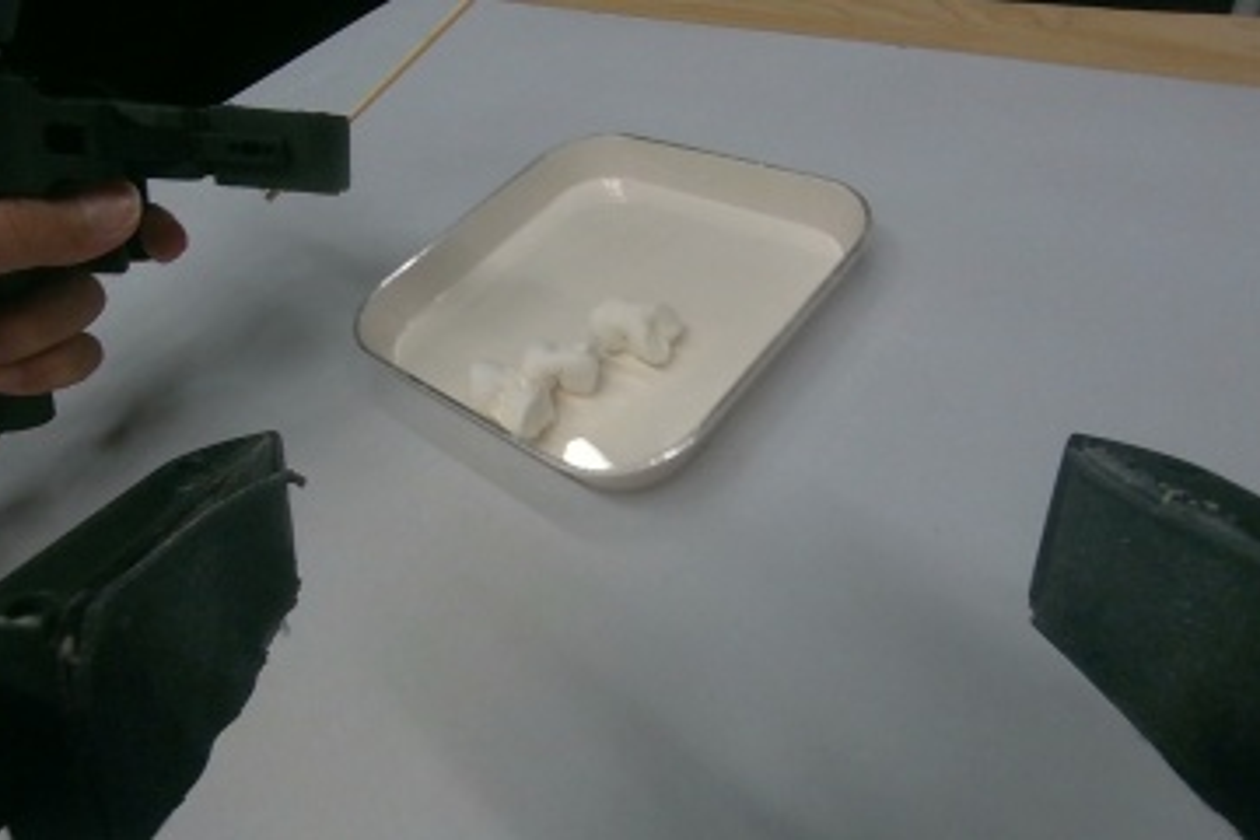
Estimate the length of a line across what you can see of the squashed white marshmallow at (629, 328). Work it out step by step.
Physical span ≈ 3.0 cm
Edges: (593, 319), (678, 340)
Apparent span = sqrt((678 - 593)^2 + (340 - 319)^2) = 88 px
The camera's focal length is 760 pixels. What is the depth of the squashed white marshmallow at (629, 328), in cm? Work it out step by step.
Depth = focal length * physical span / apparent span = 760 * 3.0 / 88 = 25.9 cm
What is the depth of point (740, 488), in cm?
22.0
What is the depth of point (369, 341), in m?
0.282
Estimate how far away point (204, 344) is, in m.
0.333
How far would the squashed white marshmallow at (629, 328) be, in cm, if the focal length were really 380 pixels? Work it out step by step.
Depth = focal length * physical span / apparent span = 380 * 3.0 / 88 = 13.0 cm
